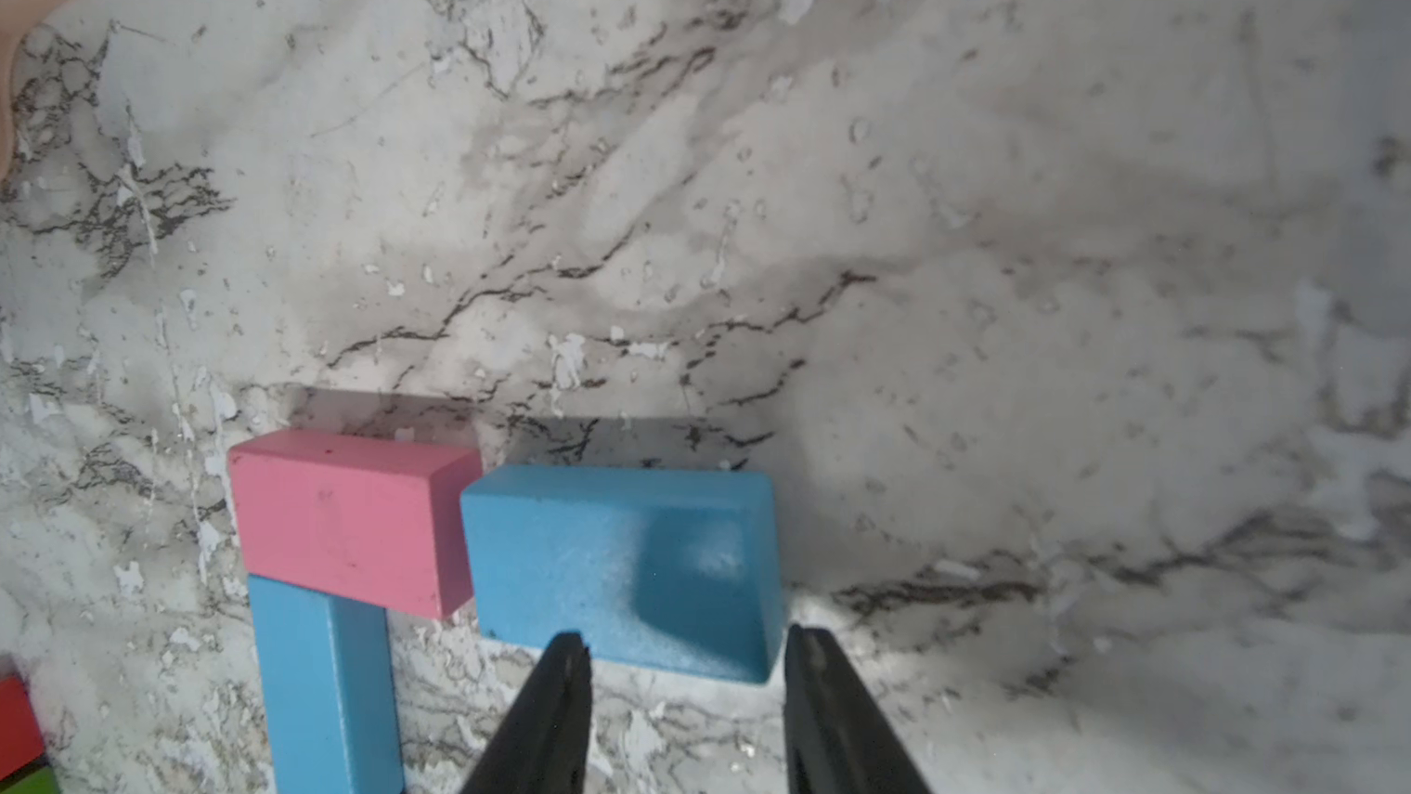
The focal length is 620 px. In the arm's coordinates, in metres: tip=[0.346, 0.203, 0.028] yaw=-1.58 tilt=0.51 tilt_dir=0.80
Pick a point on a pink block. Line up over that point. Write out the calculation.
Pink block: at (353, 520)
Where the gripper would land: (691, 649)
Error right in the image ≈ -0.075 m
Error up in the image ≈ 0.006 m
Image right, in the arm's axes = (cos(yaw), sin(yaw)) = (cos(-1.58), sin(-1.58)) = (-0.009, -1.000)
Image up, in the arm's axes = (-sin(yaw), cos(yaw)) = (1.000, -0.009)
Move = error right · image right + error up · image up = -0.075 · (-0.009, -1.000) + 0.006 · (1.000, -0.009) = (0.007, 0.075) m
Goal = tip + move = (0.346, 0.203) + (0.007, 0.075) = (0.353, 0.278) m
Distance to move = √(0.007² + 0.075²) = 0.075 m
Lined up to begin with (within 0.02 m)? 0.075 ≥ 0.02, so no
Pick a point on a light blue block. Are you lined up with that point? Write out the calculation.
Light blue block: at (617, 566)
Where the gripper would land: (691, 649)
Error right in the image ≈ -0.013 m
Error up in the image ≈ 0.011 m
Image right, in the arm's axes = (cos(yaw), sin(yaw)) = (cos(-1.58), sin(-1.58)) = (-0.009, -1.000)
Image up, in the arm's axes = (-sin(yaw), cos(yaw)) = (1.000, -0.009)
Move = error right · image right + error up · image up = -0.013 · (-0.009, -1.000) + 0.011 · (1.000, -0.009) = (0.011, 0.013) m
Goal = tip + move = (0.346, 0.203) + (0.011, 0.013) = (0.357, 0.216) m
Distance to move = √(0.011² + 0.013²) = 0.017 m
Lined up (within 0.02 m)? 0.017 < 0.02, so yes
